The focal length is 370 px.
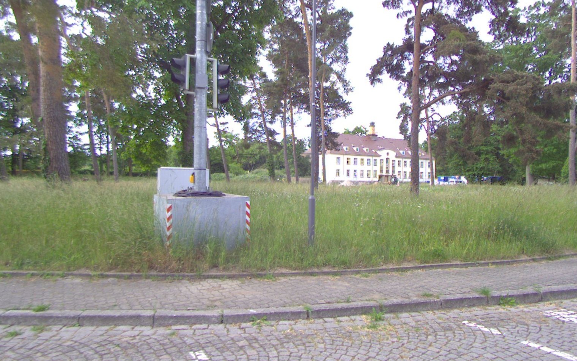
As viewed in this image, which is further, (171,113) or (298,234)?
(171,113)

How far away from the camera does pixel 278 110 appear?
5747 centimetres

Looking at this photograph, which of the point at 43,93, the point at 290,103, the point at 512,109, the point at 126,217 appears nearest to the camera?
the point at 126,217

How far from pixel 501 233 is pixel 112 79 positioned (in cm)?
937

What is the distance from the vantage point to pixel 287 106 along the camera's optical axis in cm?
5727

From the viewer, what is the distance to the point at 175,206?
233 inches

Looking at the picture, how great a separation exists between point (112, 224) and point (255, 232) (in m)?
2.36

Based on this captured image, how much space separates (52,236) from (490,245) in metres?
7.77

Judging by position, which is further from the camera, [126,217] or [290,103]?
[290,103]

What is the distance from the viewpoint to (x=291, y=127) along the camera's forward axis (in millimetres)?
53892

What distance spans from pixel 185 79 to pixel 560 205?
8.82 m

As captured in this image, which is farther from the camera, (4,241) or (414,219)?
(414,219)

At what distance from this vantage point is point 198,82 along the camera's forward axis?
6.60 m

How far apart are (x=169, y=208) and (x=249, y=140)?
58.3m

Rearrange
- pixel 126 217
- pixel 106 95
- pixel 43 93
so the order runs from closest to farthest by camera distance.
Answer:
pixel 126 217
pixel 106 95
pixel 43 93

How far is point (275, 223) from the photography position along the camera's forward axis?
7.63 meters

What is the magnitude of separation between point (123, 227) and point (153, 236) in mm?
535

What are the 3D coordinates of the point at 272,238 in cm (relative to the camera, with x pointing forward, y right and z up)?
(625, -27, -93)

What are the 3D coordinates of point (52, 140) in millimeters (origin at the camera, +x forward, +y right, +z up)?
(10625, -6779, 1119)

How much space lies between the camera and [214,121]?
47.6 m

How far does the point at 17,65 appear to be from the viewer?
7562 millimetres

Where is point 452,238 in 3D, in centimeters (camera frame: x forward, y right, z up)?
(718, 310, -106)

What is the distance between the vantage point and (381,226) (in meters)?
7.62
